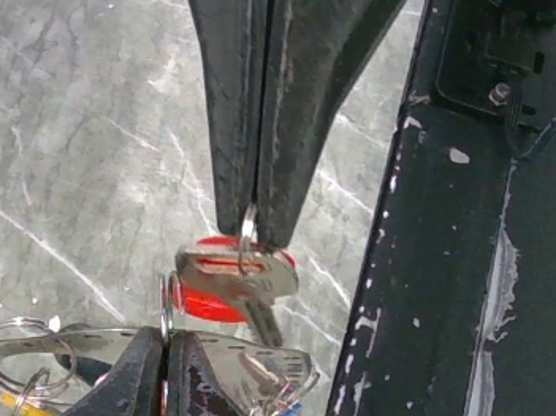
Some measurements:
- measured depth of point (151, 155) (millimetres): 357
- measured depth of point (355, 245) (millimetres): 357
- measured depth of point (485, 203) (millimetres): 381
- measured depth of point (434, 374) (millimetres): 334
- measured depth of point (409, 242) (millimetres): 362
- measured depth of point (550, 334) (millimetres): 352
